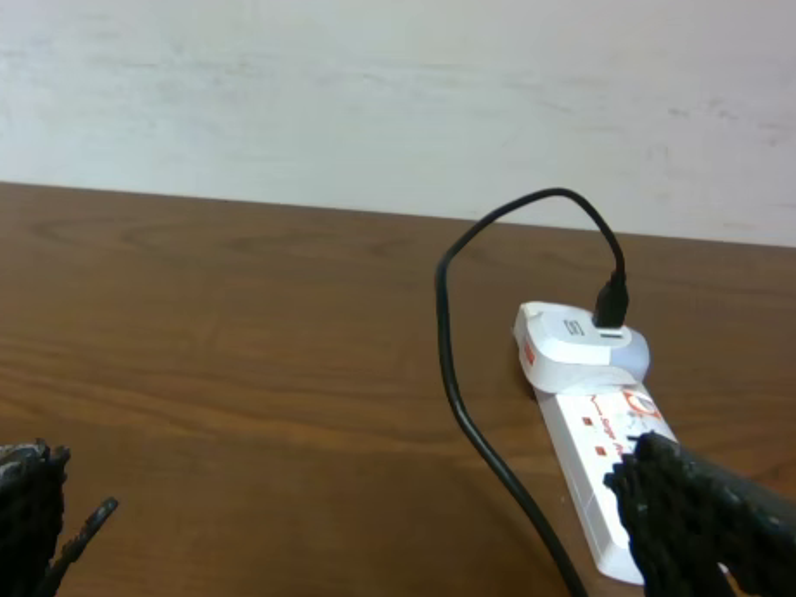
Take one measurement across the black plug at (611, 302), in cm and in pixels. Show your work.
Physical span ≈ 3.4 cm
Opposite edges: (606, 328), (619, 272)
Apparent span = √((619 - 606)² + (328 - 272)²) = 57 px
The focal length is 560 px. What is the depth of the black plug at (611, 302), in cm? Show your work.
Depth = focal length · physical span / apparent span = 560 · 3.4 / 57 = 33.4 cm
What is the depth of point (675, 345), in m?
0.430
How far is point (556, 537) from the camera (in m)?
0.277
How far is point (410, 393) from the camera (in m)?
0.364
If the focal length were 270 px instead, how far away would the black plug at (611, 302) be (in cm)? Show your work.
Depth = focal length · physical span / apparent span = 270 · 3.4 / 57 = 16.1 cm
